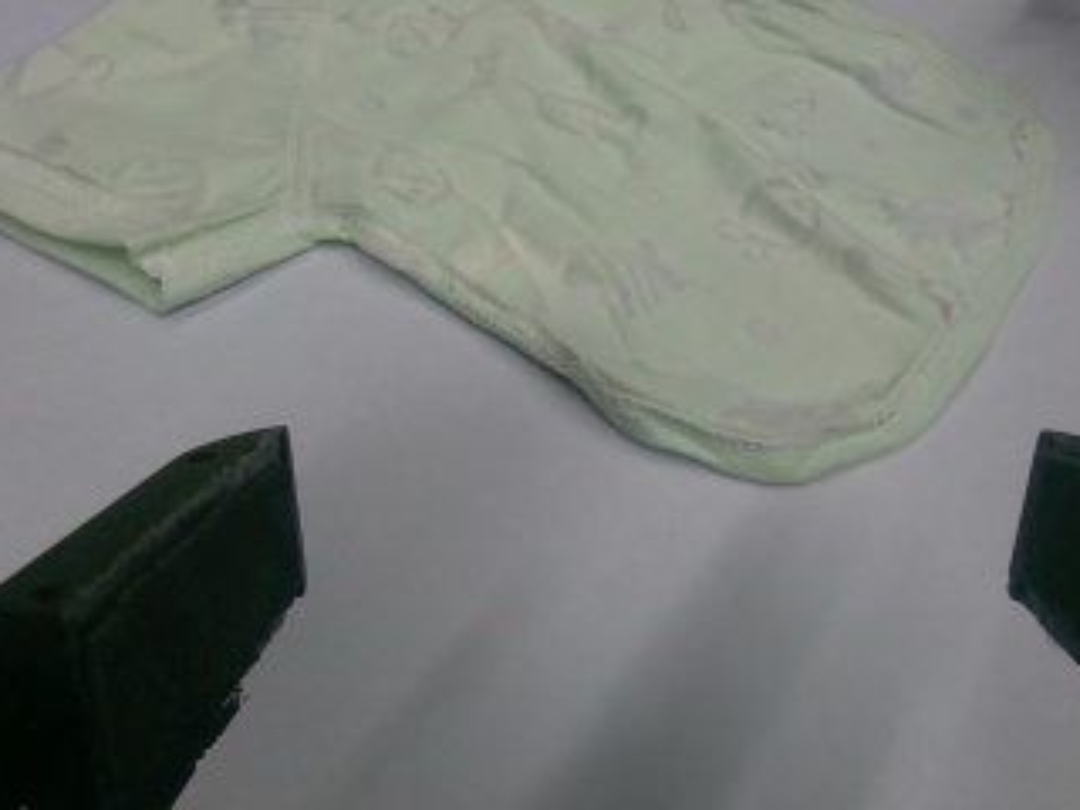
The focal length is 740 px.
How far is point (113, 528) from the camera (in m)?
0.064
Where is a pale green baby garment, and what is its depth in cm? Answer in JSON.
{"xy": [713, 194], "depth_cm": 20.5}
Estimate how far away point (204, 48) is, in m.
0.213
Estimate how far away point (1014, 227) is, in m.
0.212
